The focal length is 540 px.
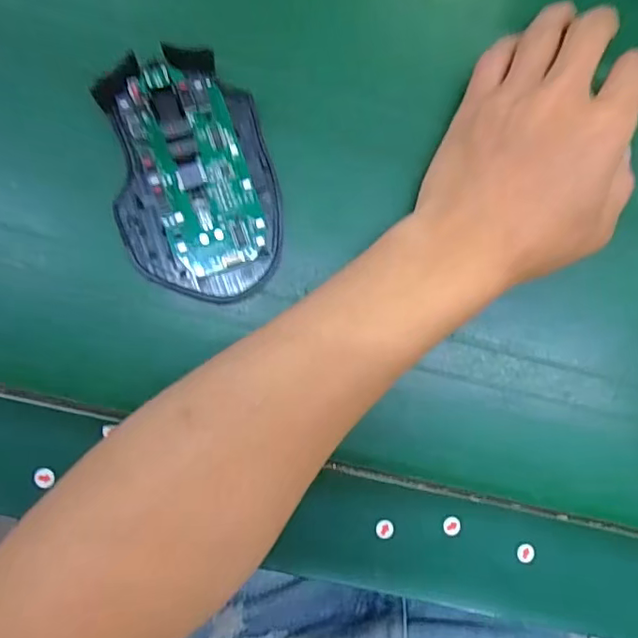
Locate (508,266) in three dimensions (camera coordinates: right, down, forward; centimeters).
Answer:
(7.9, -2.2, 22.3)

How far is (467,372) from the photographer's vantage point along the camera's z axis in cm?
26.3

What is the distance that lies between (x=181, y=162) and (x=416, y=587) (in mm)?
224

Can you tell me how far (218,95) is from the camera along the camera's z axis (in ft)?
0.831

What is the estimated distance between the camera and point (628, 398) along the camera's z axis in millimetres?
272

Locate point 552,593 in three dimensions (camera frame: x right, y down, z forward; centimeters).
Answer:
(11.0, 12.9, 25.3)

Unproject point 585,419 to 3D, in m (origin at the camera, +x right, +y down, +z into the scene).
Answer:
(0.134, 0.051, 0.270)

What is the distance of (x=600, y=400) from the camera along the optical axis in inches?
10.62

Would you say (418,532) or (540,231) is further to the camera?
(418,532)

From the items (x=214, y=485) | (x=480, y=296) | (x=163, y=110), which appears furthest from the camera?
(x=163, y=110)

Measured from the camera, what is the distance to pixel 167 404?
0.204 m

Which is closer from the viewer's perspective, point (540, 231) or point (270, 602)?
point (540, 231)

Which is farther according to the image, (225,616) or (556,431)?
(225,616)

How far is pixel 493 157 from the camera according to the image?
0.755ft

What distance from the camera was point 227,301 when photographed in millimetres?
253

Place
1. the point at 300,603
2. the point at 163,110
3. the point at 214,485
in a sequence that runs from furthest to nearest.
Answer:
1. the point at 300,603
2. the point at 163,110
3. the point at 214,485

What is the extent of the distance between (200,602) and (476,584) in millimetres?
131

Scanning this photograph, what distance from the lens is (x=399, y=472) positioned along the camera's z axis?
25.7 centimetres

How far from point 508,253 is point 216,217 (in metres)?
0.130

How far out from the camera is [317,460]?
0.210 meters

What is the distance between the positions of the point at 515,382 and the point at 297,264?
0.402 ft

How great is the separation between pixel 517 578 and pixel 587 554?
0.040 meters

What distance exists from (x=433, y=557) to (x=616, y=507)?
9.9 centimetres
